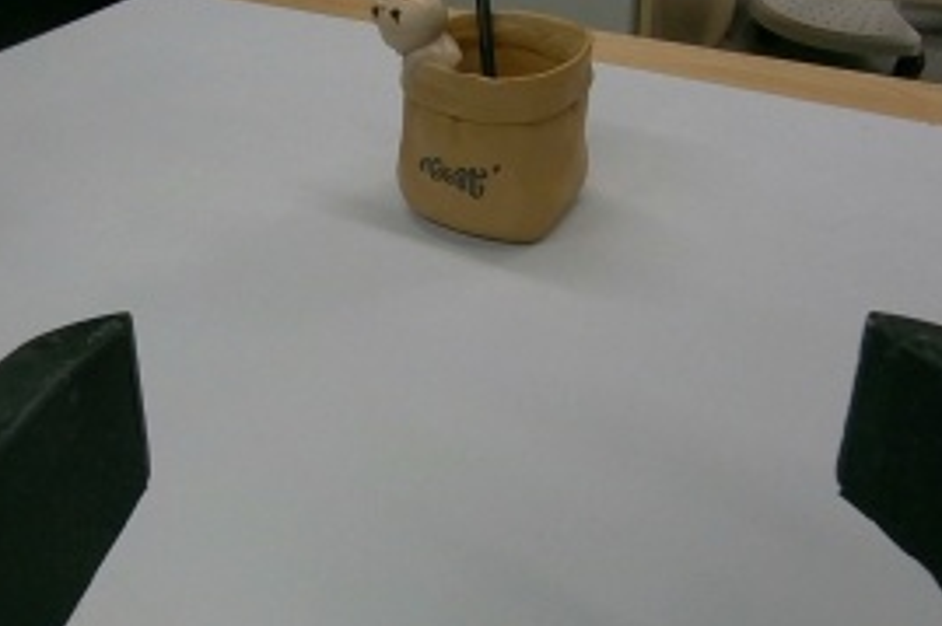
**How wide does the hand have to open to take the tan pouch-shaped holder?
A: 13.7cm
B: 47.4cm
C: 7.4cm
D: 25.5cm**
C

**Estimate how far from the lens the tan pouch-shaped holder is.
A: 14.4cm
B: 60.1cm
C: 7.1cm
D: 29.4cm**
D

